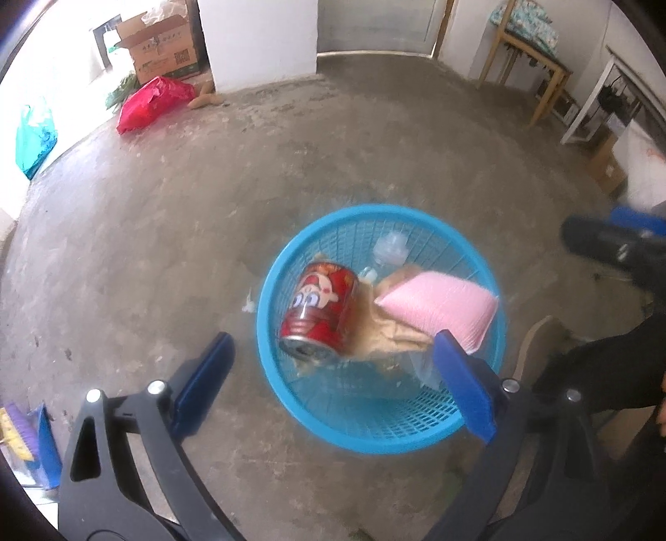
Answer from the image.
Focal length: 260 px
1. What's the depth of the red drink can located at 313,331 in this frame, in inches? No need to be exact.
Close to 8 in.
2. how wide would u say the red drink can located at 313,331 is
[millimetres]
54 mm wide.
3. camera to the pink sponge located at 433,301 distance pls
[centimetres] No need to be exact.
It's 22 cm away.
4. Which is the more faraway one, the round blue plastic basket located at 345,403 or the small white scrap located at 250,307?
The small white scrap, I'd say.
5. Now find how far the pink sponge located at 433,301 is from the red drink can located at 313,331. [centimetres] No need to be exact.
I get 11 cm.
